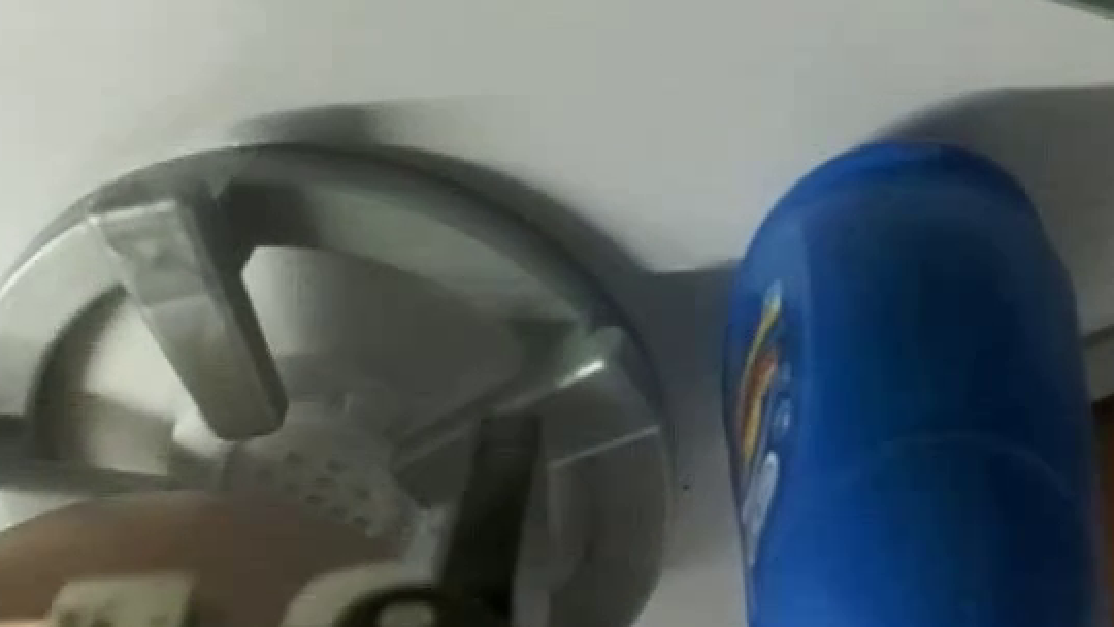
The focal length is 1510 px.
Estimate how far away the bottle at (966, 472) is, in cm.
19.7
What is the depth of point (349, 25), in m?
0.23
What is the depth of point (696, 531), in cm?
28.4
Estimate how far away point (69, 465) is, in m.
0.27
